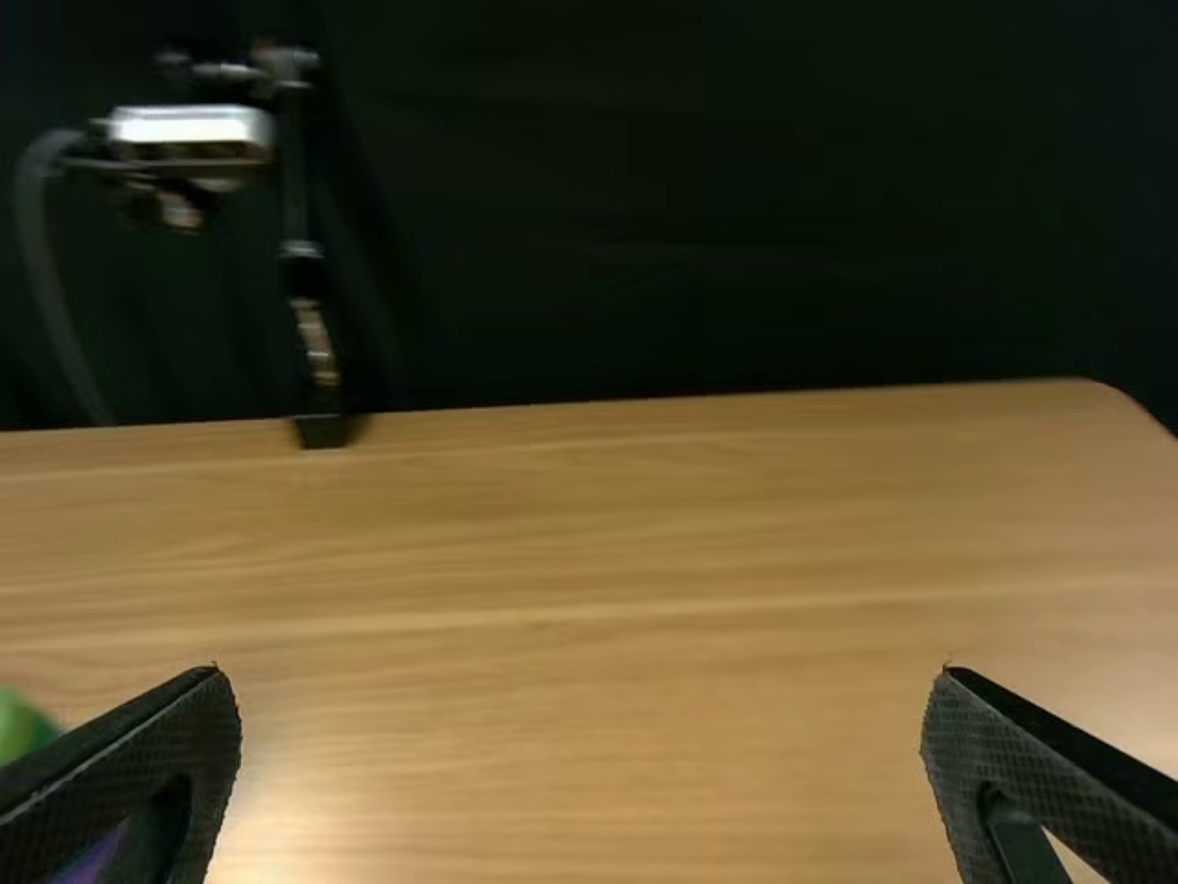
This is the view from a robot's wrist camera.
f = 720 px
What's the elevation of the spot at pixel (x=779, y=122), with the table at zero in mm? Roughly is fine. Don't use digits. two hundred four millimetres
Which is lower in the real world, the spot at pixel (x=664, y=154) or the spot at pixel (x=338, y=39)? the spot at pixel (x=664, y=154)
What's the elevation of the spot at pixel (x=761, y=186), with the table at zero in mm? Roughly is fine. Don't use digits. one hundred fifty-two millimetres
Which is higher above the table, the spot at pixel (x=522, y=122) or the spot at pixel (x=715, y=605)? the spot at pixel (x=522, y=122)
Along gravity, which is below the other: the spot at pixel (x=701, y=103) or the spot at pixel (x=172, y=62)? the spot at pixel (x=701, y=103)
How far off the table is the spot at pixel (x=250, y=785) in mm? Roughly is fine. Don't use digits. zero millimetres
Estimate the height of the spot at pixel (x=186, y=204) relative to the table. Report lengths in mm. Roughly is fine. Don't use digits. two hundred fifteen millimetres
